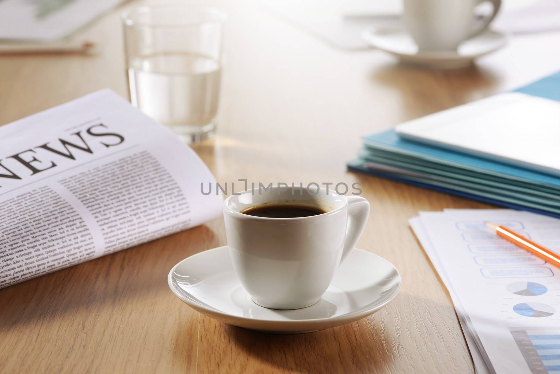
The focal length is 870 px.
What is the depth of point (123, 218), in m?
0.51
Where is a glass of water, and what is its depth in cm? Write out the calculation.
Location: (175, 65)
Edges: (163, 5), (192, 142)
Size in pixels = √((192 - 163)² + (142 - 5)²) = 140 px
True size ≈ 10.9 cm
Distance = focal length × true size / size in pixels = 870 × 10.9 / 140 = 67.7 cm
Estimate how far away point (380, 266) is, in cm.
45.6
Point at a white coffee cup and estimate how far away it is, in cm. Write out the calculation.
Location: (292, 243)
Edges: (233, 266), (369, 212)
Size in pixels = √((369 - 233)² + (266 - 212)²) = 146 px
True size ≈ 7.1 cm
Distance = focal length × true size / size in pixels = 870 × 7.1 / 146 = 42.3 cm
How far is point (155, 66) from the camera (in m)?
0.68
